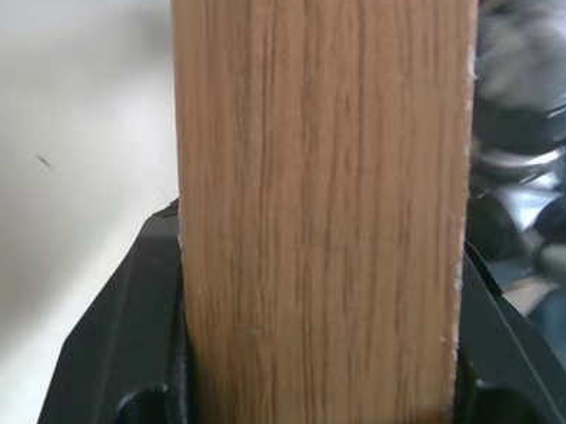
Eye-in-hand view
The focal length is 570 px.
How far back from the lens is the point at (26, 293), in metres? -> I'd say 0.174 metres.
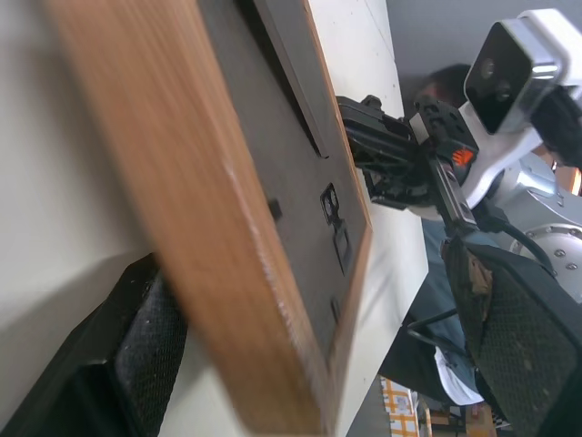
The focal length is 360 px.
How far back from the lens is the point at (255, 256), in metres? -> I'd say 0.064 metres.
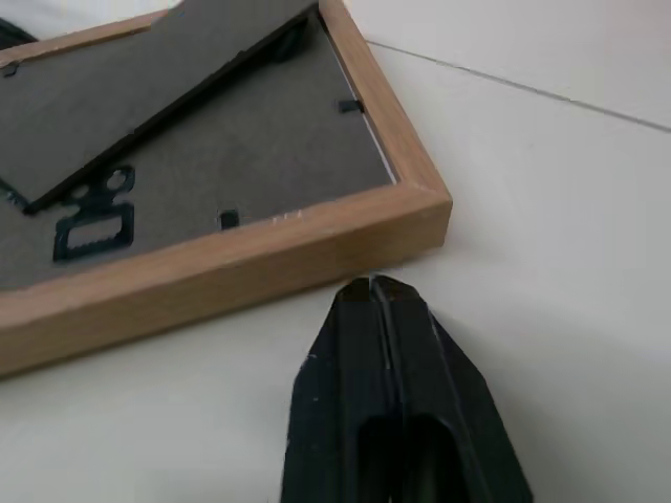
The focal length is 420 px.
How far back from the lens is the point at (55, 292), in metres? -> I'd say 0.095 metres.
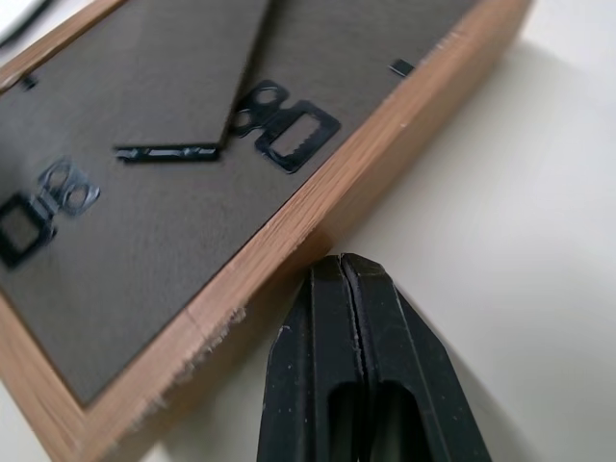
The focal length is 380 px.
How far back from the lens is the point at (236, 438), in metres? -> I'd say 0.089 metres.
